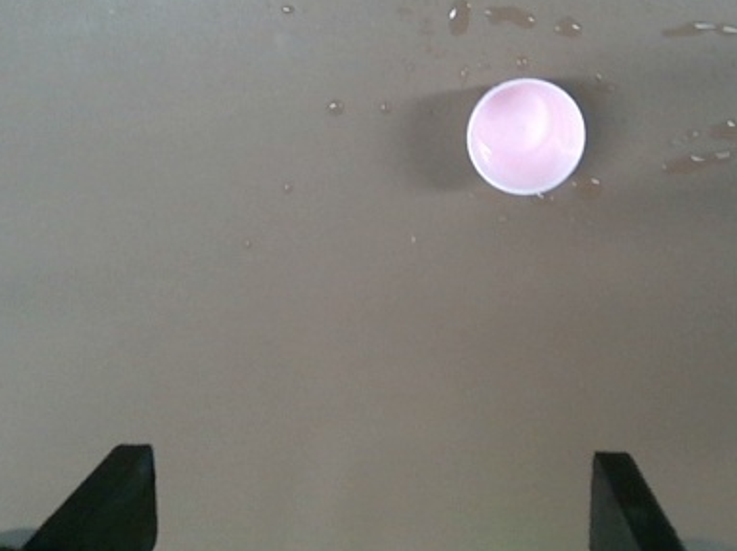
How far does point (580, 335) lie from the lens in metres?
0.615

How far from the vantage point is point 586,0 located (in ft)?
1.704

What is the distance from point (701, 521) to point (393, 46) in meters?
0.502

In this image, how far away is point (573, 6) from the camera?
1.712 feet

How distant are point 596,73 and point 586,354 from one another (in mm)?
234

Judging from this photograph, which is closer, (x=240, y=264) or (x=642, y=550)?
(x=642, y=550)

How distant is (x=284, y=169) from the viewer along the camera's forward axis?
0.584 meters

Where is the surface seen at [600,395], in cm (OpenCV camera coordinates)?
(19.9, 10.2, 63.3)

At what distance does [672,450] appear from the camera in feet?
2.121

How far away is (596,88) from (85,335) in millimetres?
466

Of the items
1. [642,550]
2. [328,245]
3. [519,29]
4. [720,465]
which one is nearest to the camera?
[642,550]

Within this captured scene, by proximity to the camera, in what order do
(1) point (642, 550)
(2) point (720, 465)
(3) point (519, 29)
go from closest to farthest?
(1) point (642, 550), (3) point (519, 29), (2) point (720, 465)

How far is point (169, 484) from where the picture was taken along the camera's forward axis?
0.699 meters

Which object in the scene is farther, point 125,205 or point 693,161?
point 125,205

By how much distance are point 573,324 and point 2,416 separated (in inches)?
19.83

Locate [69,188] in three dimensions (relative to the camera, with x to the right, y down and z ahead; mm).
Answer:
(-237, -70, 604)

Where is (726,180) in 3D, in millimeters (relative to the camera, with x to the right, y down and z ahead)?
(281, -74, 558)

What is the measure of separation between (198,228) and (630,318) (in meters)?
0.362

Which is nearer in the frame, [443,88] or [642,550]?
[642,550]

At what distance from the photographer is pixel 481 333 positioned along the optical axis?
0.622 metres

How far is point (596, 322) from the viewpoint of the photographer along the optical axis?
0.610 metres

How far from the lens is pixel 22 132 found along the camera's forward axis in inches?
23.26

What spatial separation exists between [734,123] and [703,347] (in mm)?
189
